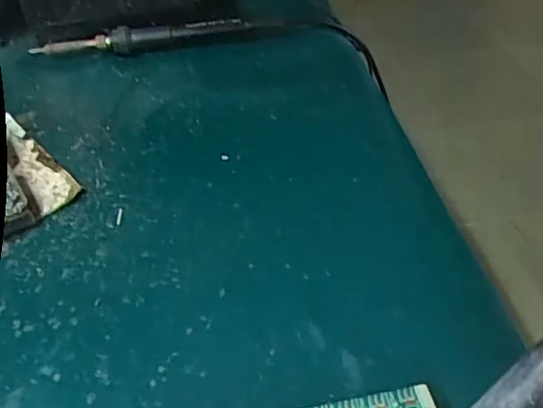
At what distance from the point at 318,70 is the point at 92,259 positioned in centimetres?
24.2

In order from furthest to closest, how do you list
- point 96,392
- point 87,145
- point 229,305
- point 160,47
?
point 160,47, point 87,145, point 229,305, point 96,392

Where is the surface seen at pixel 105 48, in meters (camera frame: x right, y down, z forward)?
(-0.143, -0.134, 0.484)

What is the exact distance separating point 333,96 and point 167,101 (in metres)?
0.13

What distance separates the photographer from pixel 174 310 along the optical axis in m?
0.29

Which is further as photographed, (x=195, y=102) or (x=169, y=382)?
(x=195, y=102)

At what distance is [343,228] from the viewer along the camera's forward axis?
334 millimetres

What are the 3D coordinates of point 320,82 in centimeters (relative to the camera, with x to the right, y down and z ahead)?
(3.8, -9.6, 44.4)

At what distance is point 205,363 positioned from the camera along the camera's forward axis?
0.27 m

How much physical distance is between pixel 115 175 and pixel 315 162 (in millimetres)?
134

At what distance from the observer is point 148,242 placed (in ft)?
1.08

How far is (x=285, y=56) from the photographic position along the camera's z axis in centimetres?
47.8

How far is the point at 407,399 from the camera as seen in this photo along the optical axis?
219 millimetres

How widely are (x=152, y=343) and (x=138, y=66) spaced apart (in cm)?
27.8

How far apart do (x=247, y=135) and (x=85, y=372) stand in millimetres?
197

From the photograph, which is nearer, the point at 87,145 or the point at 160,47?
the point at 87,145

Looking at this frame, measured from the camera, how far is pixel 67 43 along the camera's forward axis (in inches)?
18.99

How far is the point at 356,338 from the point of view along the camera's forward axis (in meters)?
0.28

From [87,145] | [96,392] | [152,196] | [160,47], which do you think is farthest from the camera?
[160,47]

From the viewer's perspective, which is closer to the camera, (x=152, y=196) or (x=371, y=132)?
(x=152, y=196)

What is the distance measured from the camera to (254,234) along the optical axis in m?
0.33

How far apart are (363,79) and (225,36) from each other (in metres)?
0.13

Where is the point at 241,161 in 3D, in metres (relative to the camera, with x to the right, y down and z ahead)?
(-0.020, -0.028, 0.377)
